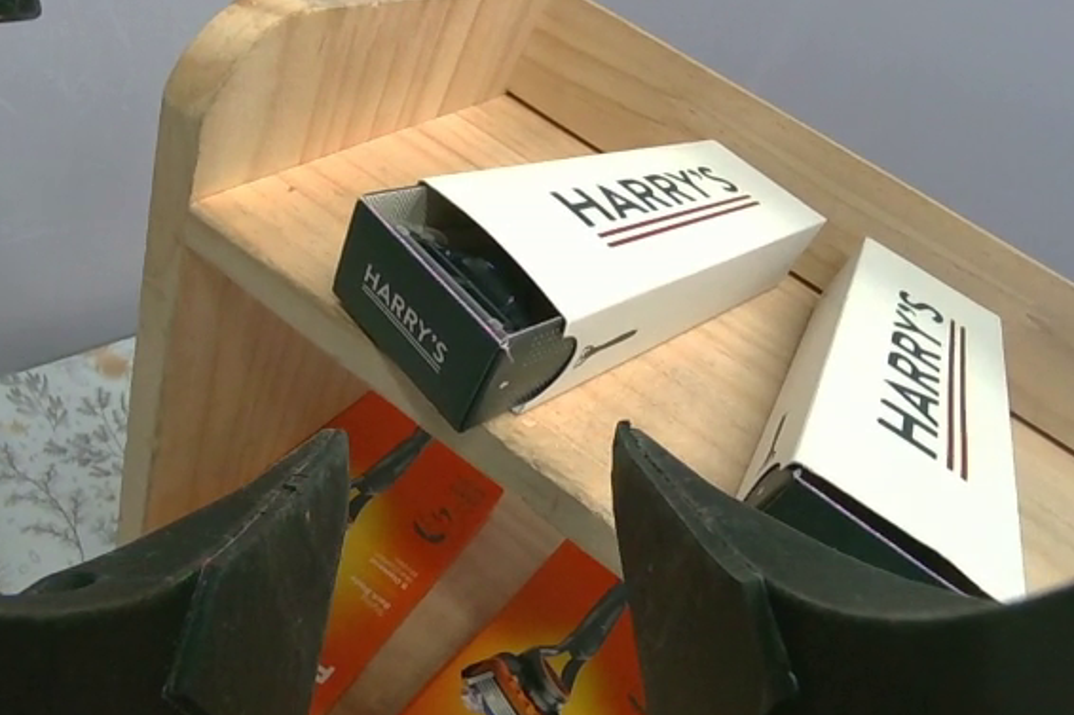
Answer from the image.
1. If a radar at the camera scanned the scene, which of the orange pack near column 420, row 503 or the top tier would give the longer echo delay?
the orange pack
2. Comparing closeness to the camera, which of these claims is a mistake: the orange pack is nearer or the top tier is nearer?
the orange pack is nearer
